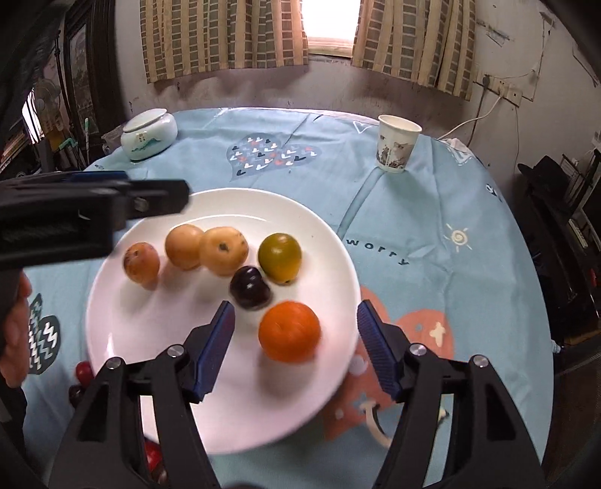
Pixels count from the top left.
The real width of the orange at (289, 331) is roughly 0.04 m.
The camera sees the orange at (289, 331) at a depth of 0.14 m.
